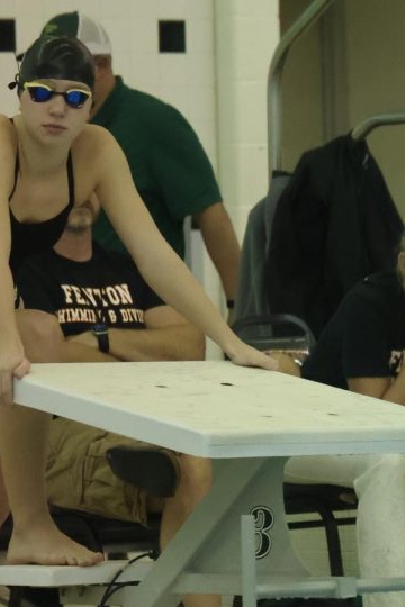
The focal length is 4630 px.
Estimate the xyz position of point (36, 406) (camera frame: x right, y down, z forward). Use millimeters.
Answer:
(-324, 201, 9044)

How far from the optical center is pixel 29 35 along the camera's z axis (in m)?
17.6

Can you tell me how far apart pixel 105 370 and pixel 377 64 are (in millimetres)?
12843

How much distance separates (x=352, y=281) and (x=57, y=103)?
17.1 ft

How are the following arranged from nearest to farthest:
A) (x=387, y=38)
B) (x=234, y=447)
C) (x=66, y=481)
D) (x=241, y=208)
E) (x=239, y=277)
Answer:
(x=234, y=447) → (x=66, y=481) → (x=239, y=277) → (x=241, y=208) → (x=387, y=38)

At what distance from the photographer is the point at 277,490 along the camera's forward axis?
30.7 ft

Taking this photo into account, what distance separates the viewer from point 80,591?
38.7 feet

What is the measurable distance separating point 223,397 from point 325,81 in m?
13.8

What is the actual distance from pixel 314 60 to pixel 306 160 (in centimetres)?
822

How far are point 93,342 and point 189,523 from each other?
1922 mm

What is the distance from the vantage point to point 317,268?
14.9 metres

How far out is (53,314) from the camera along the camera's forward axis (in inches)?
443

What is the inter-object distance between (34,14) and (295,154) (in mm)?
4969

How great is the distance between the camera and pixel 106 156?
33.1 feet

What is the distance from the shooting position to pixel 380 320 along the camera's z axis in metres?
12.4

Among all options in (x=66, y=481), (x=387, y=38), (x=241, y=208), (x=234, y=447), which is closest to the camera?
(x=234, y=447)

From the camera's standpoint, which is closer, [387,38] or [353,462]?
[353,462]

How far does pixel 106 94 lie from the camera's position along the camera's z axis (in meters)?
13.1

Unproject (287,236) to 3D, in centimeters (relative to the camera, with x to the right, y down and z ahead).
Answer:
(27, -21, 1484)

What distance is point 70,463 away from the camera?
1150 centimetres

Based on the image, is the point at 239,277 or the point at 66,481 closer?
the point at 66,481

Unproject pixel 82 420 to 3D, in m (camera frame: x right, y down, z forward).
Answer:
(-0.23, 0.22, 8.83)
